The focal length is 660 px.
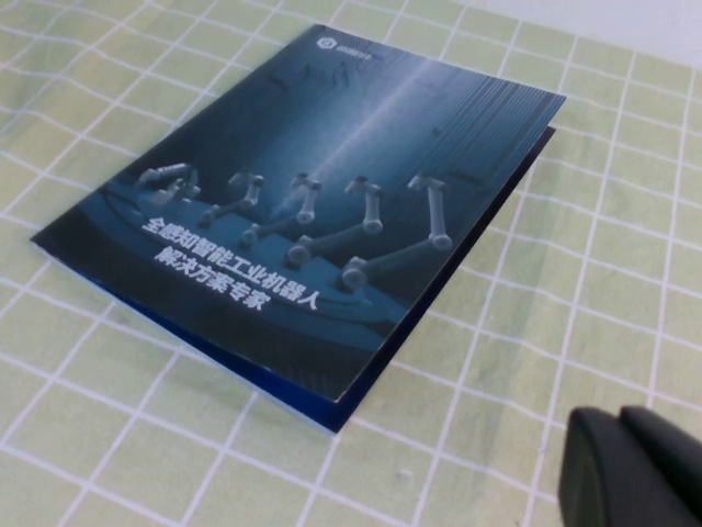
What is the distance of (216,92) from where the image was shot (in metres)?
0.49

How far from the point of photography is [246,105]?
47.7 cm

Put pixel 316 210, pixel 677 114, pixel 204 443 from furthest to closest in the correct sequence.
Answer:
pixel 677 114
pixel 316 210
pixel 204 443

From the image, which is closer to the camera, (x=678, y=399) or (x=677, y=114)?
(x=678, y=399)

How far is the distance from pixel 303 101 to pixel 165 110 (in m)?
0.10

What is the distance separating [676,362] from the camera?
1.249ft

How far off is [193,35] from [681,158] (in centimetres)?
38.4

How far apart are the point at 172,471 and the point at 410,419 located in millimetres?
121

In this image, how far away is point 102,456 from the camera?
0.32 m

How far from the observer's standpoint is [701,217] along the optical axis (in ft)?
1.49

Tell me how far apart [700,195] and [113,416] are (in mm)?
405

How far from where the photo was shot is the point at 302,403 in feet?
1.13

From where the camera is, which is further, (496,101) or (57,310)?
(496,101)

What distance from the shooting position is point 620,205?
0.46m

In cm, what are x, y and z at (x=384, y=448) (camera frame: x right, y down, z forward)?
(1.8, 8.6, 33.6)

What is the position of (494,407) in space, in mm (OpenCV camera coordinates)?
(77, 69, 354)

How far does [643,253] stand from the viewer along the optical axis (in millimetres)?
430

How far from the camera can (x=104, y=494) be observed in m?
0.31

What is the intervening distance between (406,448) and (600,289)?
16.4 centimetres

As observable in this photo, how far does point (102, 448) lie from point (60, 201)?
0.17 m

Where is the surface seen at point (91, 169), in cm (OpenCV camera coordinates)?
(-16.8, -7.1, 43.7)

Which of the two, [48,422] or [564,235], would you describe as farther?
[564,235]

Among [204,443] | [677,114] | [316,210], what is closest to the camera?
[204,443]
